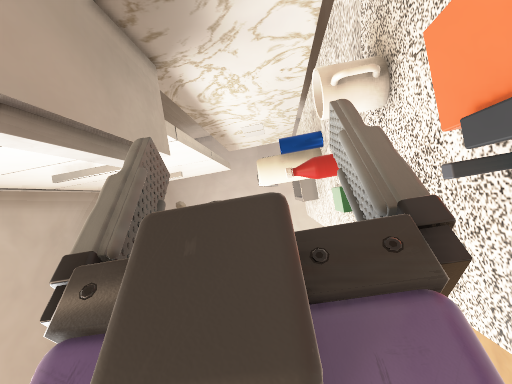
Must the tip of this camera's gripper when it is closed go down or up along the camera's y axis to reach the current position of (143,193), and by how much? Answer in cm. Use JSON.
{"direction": "down", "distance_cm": 2.9}

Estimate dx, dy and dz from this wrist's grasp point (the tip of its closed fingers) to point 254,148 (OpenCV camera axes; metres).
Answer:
(-0.010, -0.466, 3.014)

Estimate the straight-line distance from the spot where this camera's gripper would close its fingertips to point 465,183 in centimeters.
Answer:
29.3

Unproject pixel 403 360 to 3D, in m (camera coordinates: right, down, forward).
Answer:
(0.026, 0.030, 0.050)

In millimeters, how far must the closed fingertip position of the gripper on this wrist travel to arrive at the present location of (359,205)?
72

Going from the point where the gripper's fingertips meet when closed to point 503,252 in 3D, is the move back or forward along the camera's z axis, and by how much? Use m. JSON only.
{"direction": "forward", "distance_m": 0.122}

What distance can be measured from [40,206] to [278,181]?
5.643ft

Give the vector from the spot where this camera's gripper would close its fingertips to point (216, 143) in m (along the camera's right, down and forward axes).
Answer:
(-0.447, -0.529, 3.050)

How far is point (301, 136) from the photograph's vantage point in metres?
1.107

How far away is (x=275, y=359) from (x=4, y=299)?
2.161 meters

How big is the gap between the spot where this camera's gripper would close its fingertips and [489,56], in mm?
167

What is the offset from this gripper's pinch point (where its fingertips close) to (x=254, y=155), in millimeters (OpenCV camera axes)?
(-10, -386, 3013)

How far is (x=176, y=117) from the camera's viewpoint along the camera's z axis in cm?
241.2

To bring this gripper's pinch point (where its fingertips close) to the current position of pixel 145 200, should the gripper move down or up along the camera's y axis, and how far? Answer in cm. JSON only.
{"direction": "down", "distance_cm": 3.2}

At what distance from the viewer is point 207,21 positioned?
691 millimetres

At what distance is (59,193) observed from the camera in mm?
2092

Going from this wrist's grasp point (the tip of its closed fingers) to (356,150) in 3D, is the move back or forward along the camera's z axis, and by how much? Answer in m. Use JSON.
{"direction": "back", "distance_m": 0.044}

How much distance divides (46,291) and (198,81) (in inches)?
70.11

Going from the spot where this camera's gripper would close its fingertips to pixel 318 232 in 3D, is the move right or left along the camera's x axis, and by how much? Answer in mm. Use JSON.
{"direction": "right", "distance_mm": 24}

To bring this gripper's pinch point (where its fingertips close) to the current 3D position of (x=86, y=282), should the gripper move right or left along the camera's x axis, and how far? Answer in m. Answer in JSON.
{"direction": "left", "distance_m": 0.039}
